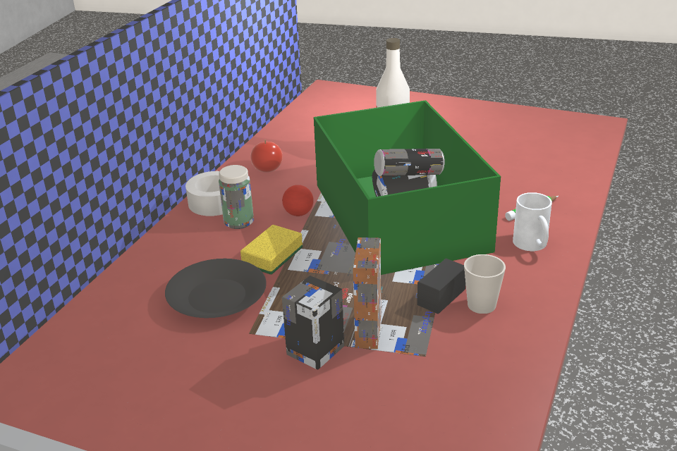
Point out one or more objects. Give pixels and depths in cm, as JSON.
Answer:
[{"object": "can", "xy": [409, 162], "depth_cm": 162.8}, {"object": "mug", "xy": [532, 221], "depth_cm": 159.0}]

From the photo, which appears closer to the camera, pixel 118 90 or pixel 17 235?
pixel 17 235

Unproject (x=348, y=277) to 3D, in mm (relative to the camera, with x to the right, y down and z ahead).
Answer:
(19, 98, 1569)

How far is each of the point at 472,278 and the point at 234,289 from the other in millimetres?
442

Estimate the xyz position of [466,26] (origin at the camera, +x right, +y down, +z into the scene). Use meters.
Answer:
(0.770, -1.199, 4.968)

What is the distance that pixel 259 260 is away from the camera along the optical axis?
158.0cm

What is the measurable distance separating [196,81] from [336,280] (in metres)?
0.65

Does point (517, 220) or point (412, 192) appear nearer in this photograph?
point (412, 192)

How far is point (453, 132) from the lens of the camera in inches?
67.20

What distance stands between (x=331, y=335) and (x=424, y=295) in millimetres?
207

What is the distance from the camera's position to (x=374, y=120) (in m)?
1.83

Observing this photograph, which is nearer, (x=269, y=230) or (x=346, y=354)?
(x=346, y=354)

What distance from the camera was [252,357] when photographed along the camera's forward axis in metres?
1.38

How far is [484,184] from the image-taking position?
1.53 metres

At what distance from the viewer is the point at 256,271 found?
1558 millimetres

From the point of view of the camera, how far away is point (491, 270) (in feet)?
4.83

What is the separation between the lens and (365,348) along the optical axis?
1.39 m

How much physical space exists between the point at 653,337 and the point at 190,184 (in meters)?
1.54
